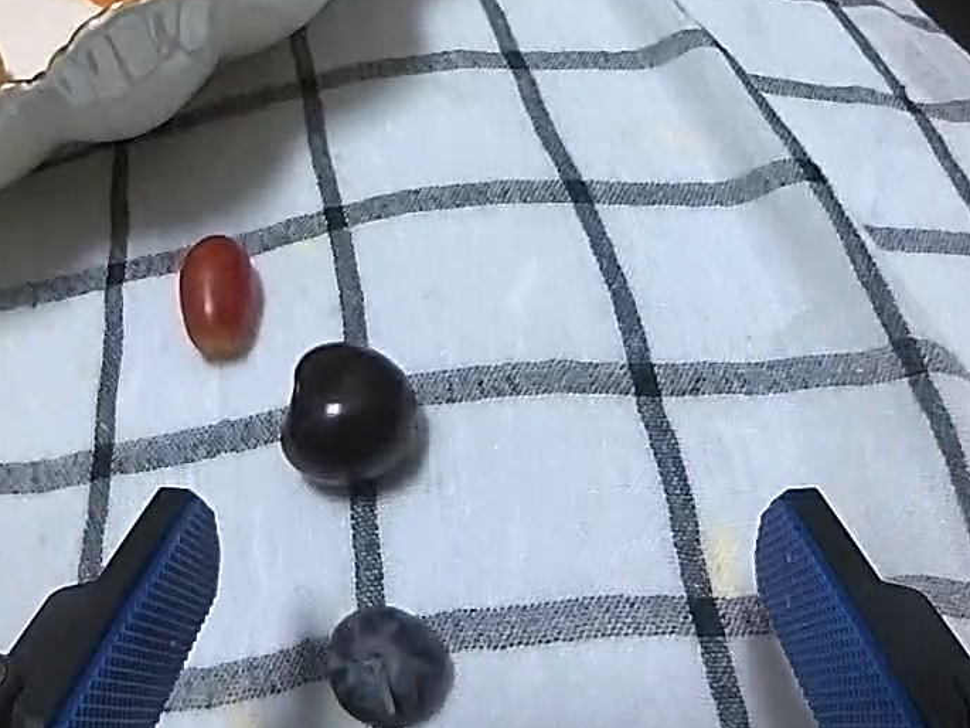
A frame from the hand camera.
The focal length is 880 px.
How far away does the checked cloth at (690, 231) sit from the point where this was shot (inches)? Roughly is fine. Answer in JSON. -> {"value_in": 8}
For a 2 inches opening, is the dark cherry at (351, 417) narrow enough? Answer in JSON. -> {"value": true}
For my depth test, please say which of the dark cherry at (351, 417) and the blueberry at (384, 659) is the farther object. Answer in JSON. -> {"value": "dark cherry"}
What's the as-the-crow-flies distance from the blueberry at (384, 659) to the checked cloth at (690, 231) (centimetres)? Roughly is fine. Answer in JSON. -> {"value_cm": 12}
